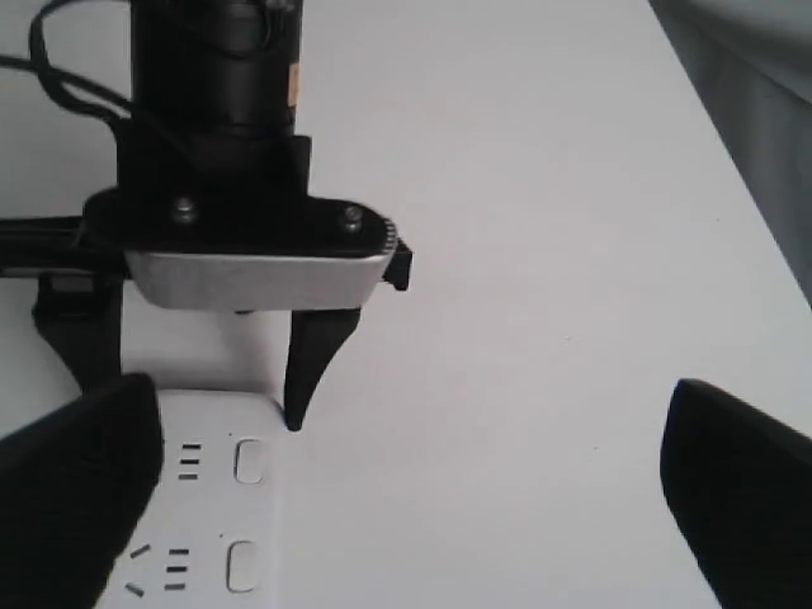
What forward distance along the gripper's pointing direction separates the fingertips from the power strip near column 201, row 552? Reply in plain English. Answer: That'd be 10.0 centimeters.
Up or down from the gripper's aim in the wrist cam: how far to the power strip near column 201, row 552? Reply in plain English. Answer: Looks like 11.9 centimeters down.
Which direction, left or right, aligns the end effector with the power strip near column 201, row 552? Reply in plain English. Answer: From what I can see, left.
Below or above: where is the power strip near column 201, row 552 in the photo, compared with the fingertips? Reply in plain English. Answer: The power strip near column 201, row 552 appears below the fingertips in the photo.
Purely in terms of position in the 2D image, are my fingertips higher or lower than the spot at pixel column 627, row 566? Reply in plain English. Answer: The fingertips are higher in the 2D image.
